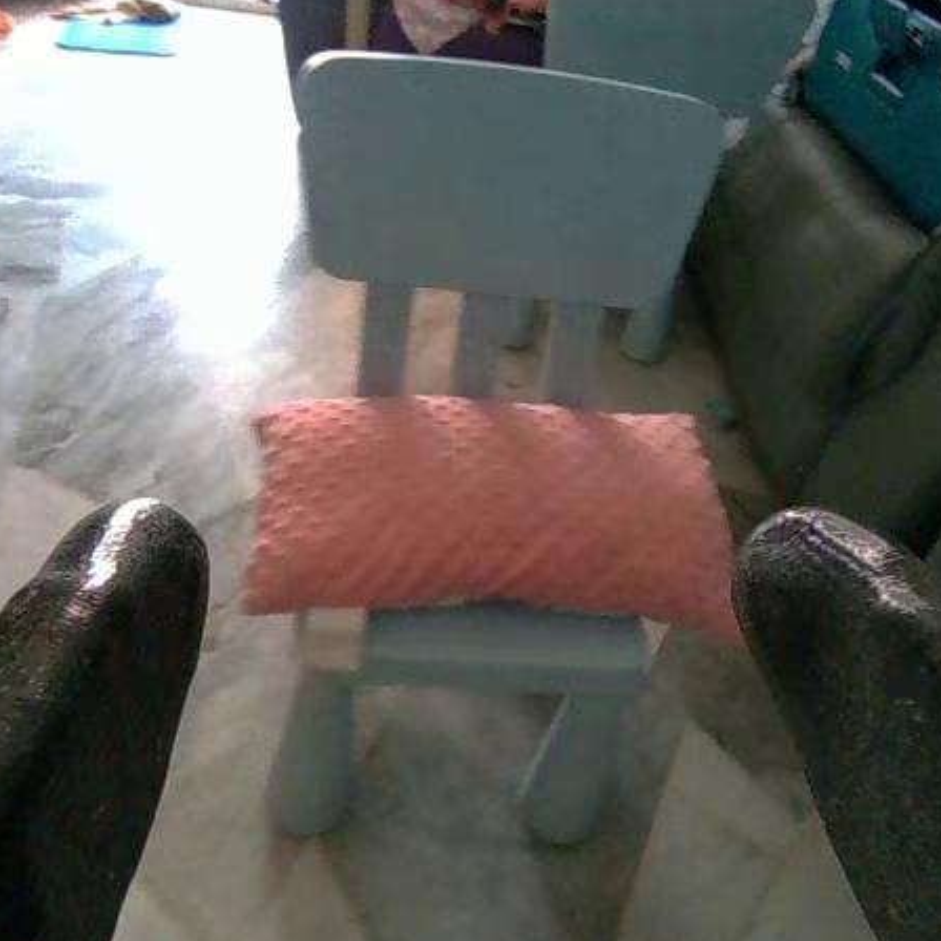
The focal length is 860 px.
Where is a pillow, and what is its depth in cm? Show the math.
Location: (400, 500)
Edges: (262, 499), (727, 526)
Span in pixels = √((727 − 262)² + (526 − 499)²) = 466 px
Actual span ≈ 40.7 cm
Distance from the camera = focal length × actual span / span in pixels = 860 × 40.7 / 466 = 75.1 cm
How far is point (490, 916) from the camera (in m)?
0.849
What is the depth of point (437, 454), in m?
0.750
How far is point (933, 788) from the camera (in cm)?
7.0
